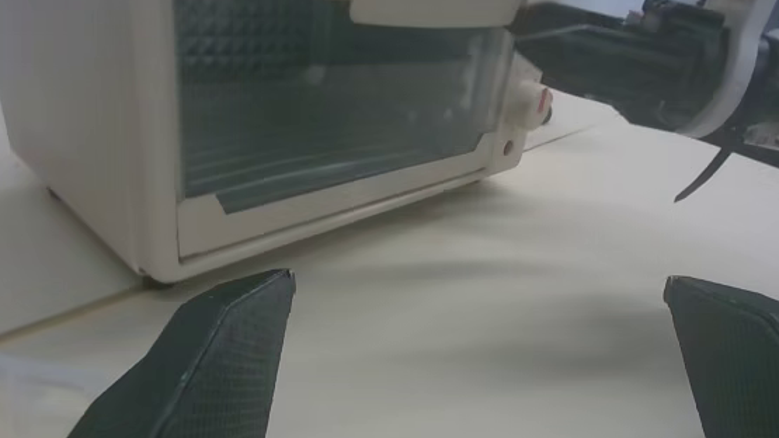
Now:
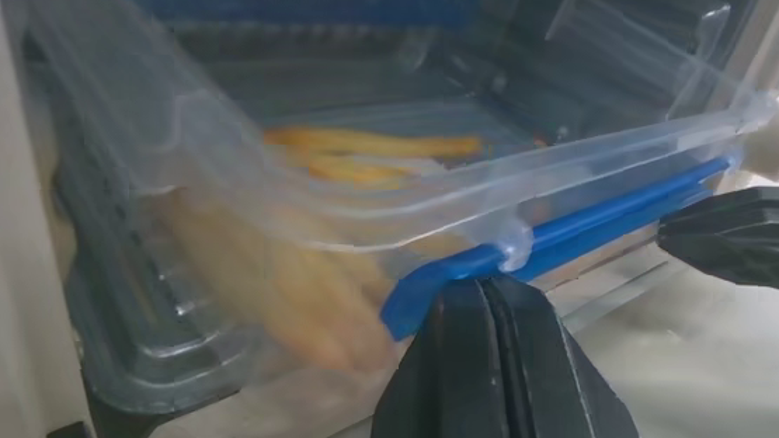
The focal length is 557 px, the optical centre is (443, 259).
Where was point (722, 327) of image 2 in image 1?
[545, 213]
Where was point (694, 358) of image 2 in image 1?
[522, 228]
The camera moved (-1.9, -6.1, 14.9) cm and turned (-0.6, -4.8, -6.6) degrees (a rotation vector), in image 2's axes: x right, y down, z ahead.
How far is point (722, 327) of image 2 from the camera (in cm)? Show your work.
Match in image 1: (545, 213)
Lens distortion: small
Corrected for the turn = (545, 213) rotated by (0.6, 4.8, 6.6) degrees = (599, 221)
Disparity in x = 599 - 722 = -123 px
Pixels from centre = 599 - 443 = 156 px
Depth = (focal length * move right - pixels from centre * move ahead) / disparity = (557 * (-1.9) - 156 * 14.9) / (-123) = (-1058.3 - 2324.4) / (-123) = -3382.7 / (-123) = 27.5 cm
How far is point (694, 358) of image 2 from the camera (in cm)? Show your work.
Match in image 1: (522, 228)
Lens distortion: small
Corrected for the turn = (522, 228) rotated by (0.6, 4.8, 6.6) degrees = (574, 234)
Disparity in y = 234 - 358 = -124 px
Pixels from centre = 234 - 259 = -25 px
Depth = (focal length * move down - pixels from centre * move ahead) / disparity = (557 * (-6.1) - (-25) * 14.9) / (-124) = (-3397.7 - (-372.5)) / (-124) = -3025.2 / (-124) = 24.4 cm
